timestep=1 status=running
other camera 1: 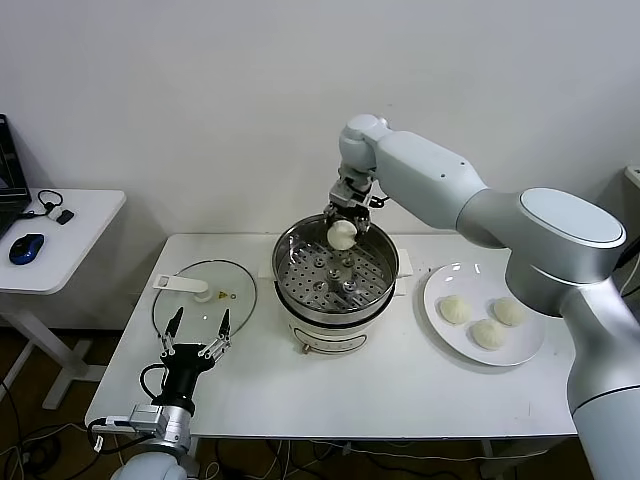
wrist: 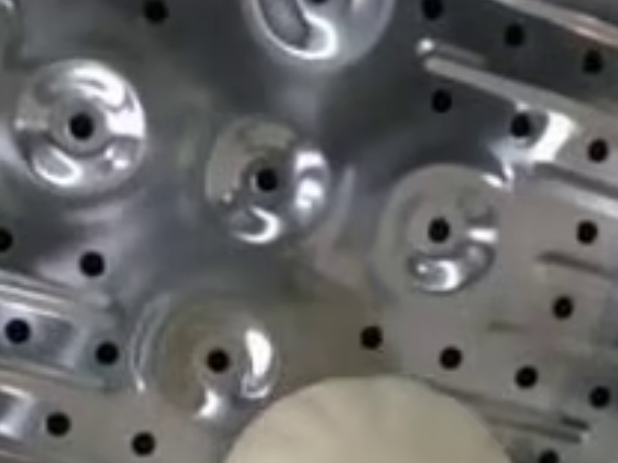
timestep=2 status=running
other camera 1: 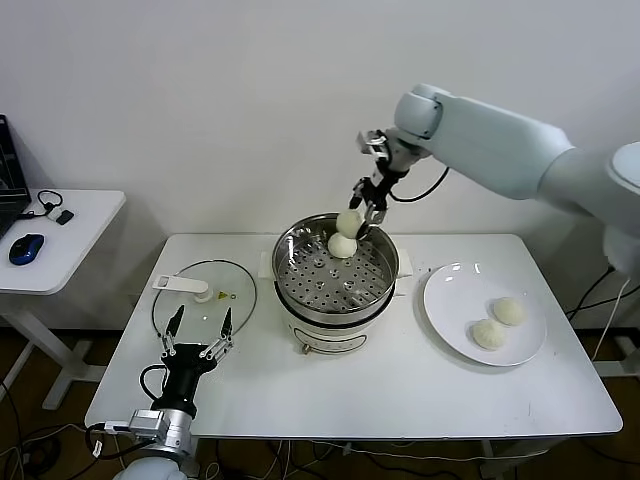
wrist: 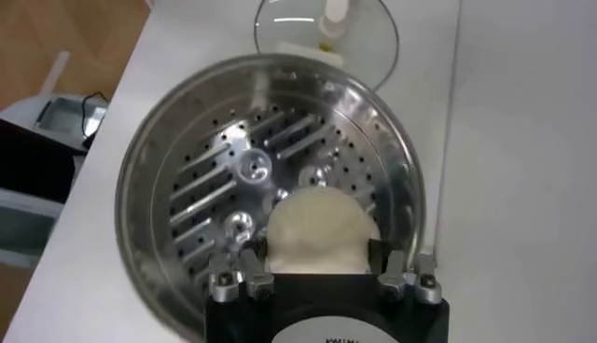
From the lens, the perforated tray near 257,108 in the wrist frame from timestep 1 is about 27.2cm away.
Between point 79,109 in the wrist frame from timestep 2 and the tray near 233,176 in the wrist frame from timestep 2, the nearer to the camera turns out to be the tray near 233,176 in the wrist frame from timestep 2.
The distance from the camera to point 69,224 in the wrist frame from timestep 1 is 26.8cm.
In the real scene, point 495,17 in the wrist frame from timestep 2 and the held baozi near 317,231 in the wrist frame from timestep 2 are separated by 70.3cm, point to point.
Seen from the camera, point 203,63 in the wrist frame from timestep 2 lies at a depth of 56.3cm.
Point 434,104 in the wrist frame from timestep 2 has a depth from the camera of 58.5cm.
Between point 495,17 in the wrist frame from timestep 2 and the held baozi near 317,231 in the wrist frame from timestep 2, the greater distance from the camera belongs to point 495,17 in the wrist frame from timestep 2.
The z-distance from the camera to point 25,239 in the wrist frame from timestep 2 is 92.3cm.
